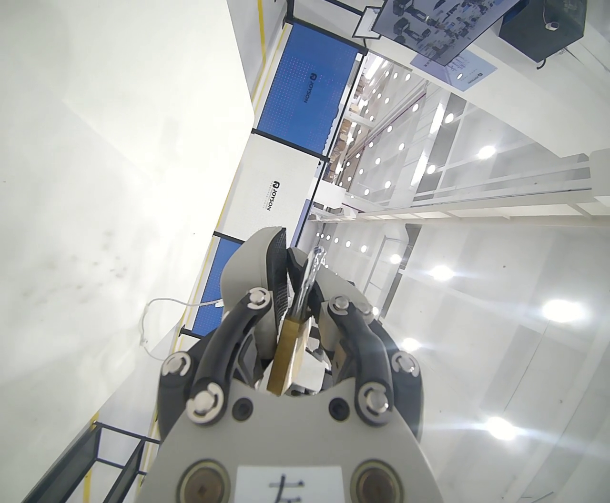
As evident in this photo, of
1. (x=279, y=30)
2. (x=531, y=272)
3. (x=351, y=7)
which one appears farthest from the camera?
(x=531, y=272)

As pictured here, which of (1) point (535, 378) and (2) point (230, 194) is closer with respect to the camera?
(2) point (230, 194)

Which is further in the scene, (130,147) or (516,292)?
(516,292)

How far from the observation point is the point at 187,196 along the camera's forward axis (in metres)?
0.36

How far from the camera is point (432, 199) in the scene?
6.93 metres

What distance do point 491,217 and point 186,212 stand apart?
7.73m

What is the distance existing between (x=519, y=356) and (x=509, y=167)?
455.6 cm

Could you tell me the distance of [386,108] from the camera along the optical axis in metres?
7.65

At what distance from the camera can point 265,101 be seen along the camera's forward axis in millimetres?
2884

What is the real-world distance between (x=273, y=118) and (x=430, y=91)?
6.81 metres

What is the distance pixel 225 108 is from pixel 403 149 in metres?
8.79

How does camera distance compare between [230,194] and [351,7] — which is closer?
[351,7]

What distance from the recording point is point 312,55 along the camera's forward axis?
2806 mm

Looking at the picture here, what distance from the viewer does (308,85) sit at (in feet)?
9.41

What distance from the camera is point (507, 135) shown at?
18.220 feet

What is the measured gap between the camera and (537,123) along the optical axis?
8.917 ft

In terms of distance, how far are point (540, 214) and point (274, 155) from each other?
19.537 ft

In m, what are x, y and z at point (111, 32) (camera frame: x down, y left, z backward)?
(-0.145, 0.122, -0.133)

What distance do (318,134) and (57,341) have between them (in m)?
3.28

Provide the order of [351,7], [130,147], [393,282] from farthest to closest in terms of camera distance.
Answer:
[393,282], [351,7], [130,147]

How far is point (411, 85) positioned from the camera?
6.87m

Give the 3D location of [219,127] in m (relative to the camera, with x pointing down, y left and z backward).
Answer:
(-0.209, 0.129, -0.377)

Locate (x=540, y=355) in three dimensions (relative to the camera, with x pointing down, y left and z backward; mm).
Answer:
(2167, -5115, -4329)
